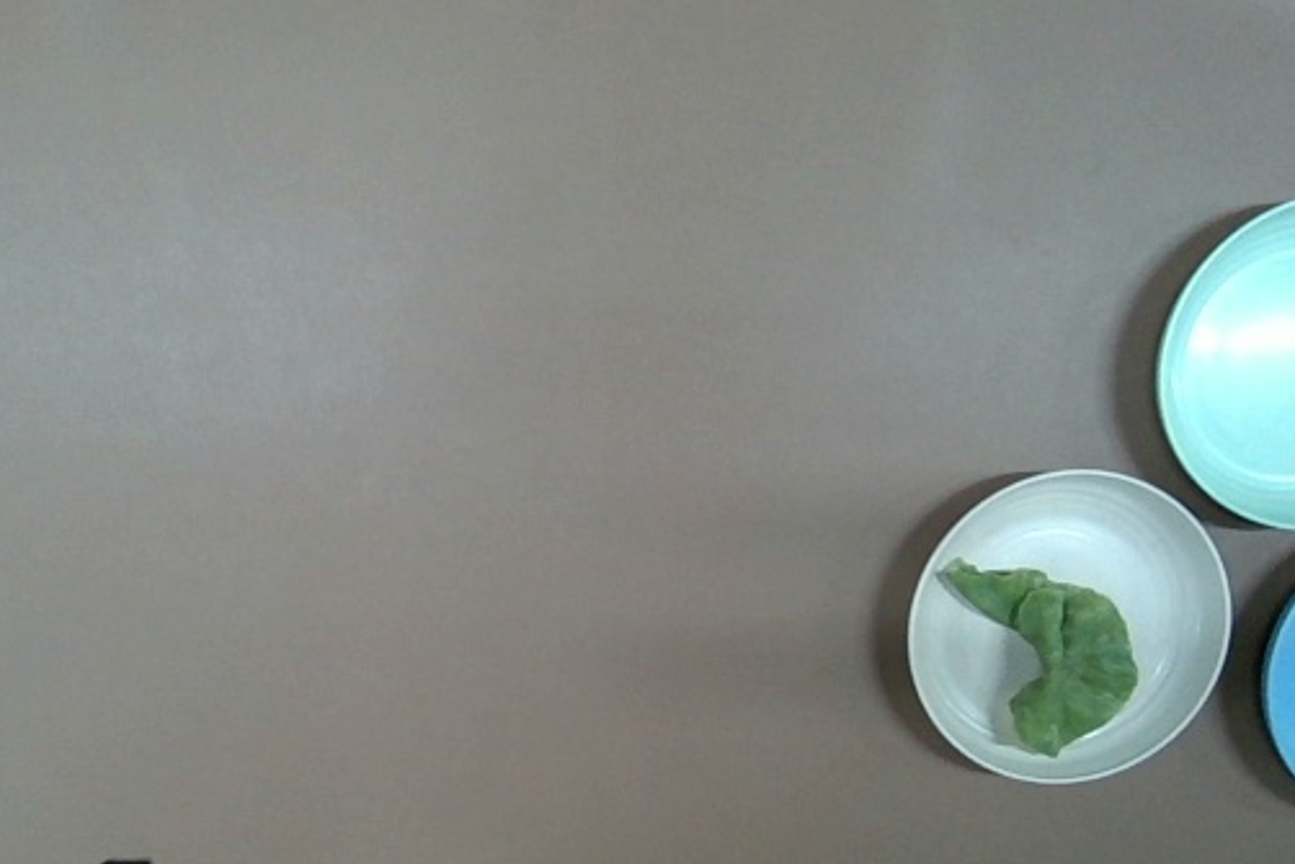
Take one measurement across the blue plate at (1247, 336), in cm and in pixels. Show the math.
True size ≈ 17.0 cm
Opposite edges: (1244, 225), (1244, 514)
Apparent size = 514 - 225 = 289 px
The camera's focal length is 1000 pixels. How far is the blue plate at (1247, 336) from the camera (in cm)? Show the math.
Distance from the camera = focal length × true size / apparent size = 1000 × 17.0 / 289 = 58.8 cm
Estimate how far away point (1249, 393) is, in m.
0.60
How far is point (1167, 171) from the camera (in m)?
0.60
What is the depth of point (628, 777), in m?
0.66
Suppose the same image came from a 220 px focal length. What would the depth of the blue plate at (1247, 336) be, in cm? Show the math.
Distance from the camera = focal length × true size / apparent size = 220 × 17.0 / 289 = 12.9 cm
